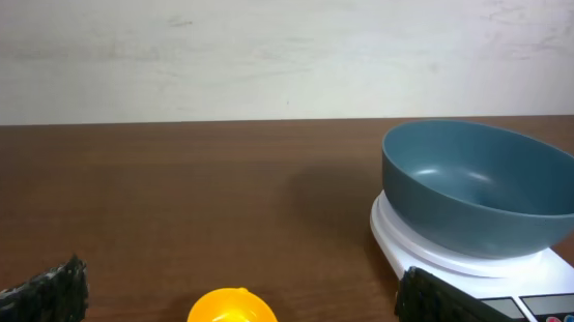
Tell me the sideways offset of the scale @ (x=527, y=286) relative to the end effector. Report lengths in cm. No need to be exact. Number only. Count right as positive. 23
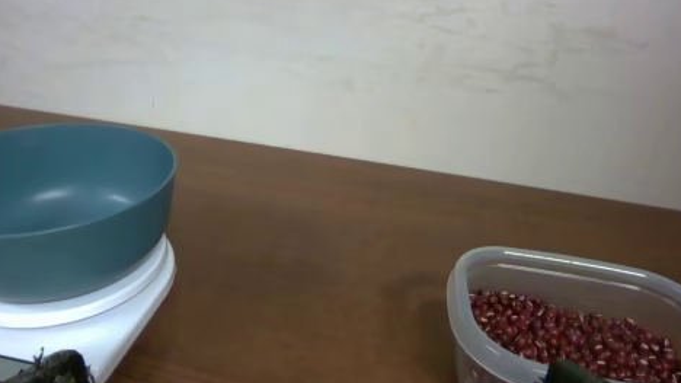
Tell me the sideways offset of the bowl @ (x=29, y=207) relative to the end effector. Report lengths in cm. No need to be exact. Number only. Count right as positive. -23
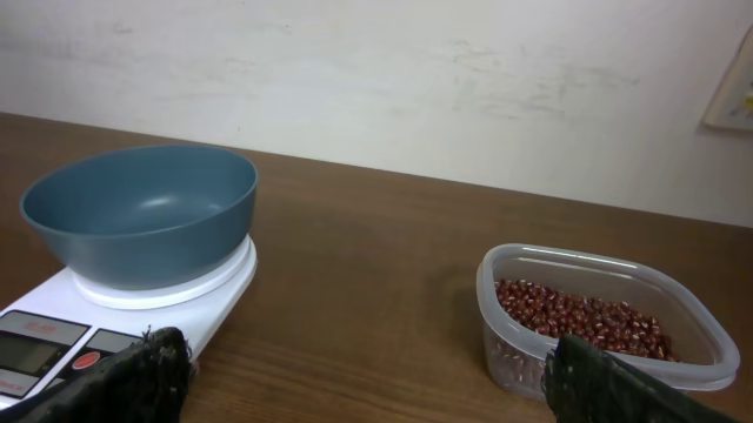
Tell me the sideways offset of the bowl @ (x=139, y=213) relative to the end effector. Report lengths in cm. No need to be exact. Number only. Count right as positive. -23
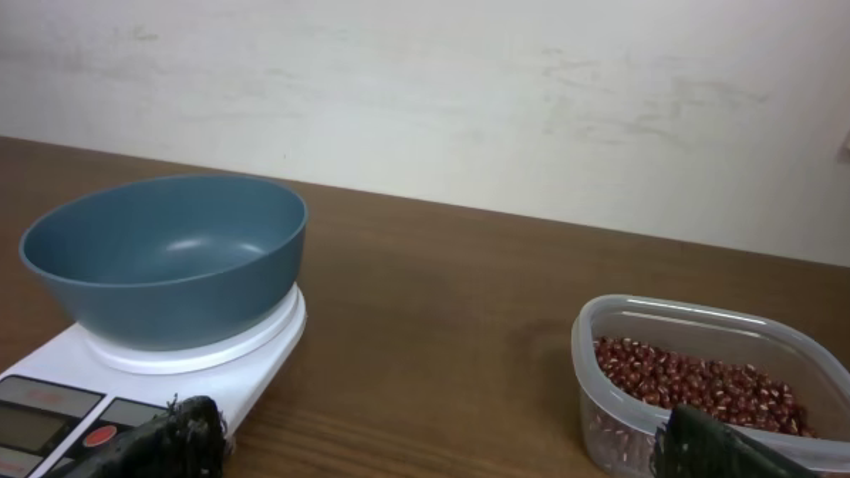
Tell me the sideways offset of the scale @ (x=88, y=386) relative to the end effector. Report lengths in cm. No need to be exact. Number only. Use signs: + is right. -22
